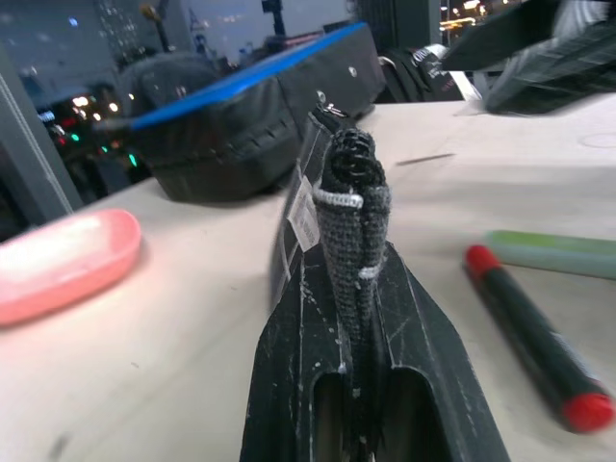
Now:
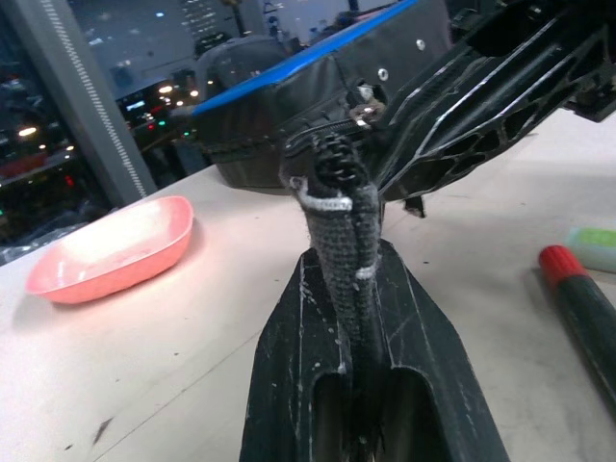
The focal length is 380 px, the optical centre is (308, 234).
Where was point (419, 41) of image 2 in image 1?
[351, 69]
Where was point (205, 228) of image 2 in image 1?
[149, 242]
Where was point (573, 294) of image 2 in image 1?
[495, 283]
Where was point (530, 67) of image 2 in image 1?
moved
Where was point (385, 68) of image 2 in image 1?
[323, 92]
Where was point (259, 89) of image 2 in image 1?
[207, 106]
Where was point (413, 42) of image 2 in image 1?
[346, 69]
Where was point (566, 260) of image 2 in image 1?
[487, 257]
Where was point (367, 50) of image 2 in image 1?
[306, 74]
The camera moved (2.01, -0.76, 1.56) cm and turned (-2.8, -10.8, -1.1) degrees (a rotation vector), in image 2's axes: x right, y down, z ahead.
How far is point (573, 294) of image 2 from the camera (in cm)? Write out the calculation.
Same point in image 1: (495, 283)
Lens distortion: small
Without the rotation = (495, 283) rotated by (2.8, 10.8, 1.1) degrees = (592, 274)
Disparity in y = 274 - 294 = -20 px
Pixels from centre = 274 - 234 = 40 px
Depth = (focal length · move down - pixels from centre · move ahead) / disparity = (380 · (-0.76) - 40 · 1.56) / (-20) = (-288.8 - 62.4) / (-20) = -351.2 / (-20) = 17.6 cm
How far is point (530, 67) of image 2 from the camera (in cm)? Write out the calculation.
Same point in image 1: it moved, so can't triangulate
Depth ≈ 10.1 cm
